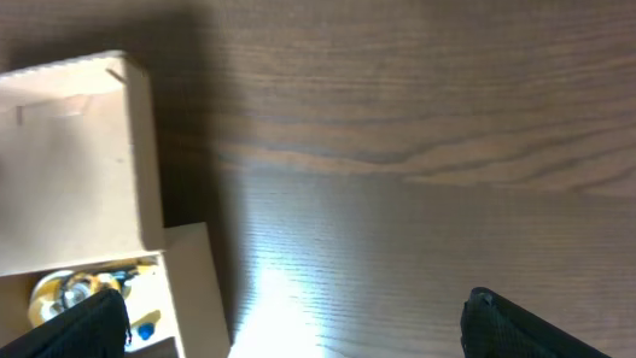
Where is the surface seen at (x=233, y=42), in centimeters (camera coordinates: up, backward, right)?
(12.3, -34.9, -7.7)

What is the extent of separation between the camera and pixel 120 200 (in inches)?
11.01

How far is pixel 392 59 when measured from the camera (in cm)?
34.6

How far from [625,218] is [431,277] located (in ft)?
0.566

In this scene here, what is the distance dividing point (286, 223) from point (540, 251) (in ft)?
0.751

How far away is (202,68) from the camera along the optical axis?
353mm

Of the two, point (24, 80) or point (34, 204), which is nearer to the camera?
point (24, 80)

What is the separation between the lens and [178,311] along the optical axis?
0.279m

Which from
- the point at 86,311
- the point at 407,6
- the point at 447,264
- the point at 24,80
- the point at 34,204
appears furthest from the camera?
the point at 447,264

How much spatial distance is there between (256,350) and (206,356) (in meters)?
0.079

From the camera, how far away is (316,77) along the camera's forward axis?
0.350 metres

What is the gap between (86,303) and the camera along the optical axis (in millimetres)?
80

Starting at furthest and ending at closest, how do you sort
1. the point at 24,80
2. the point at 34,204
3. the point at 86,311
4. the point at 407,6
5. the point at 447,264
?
1. the point at 447,264
2. the point at 407,6
3. the point at 34,204
4. the point at 24,80
5. the point at 86,311

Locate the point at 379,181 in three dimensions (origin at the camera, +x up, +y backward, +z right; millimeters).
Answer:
(-2, -360, 55)

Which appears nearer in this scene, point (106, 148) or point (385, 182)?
point (106, 148)

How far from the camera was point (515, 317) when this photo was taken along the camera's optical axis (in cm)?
7.8

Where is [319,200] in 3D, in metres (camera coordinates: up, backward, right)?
(-0.020, -0.364, 0.001)

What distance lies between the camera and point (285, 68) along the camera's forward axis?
35.0 centimetres

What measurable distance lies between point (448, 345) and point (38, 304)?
0.381m

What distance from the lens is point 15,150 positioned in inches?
11.47

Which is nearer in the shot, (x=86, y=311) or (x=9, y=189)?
(x=86, y=311)

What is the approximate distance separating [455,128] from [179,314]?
0.898 feet
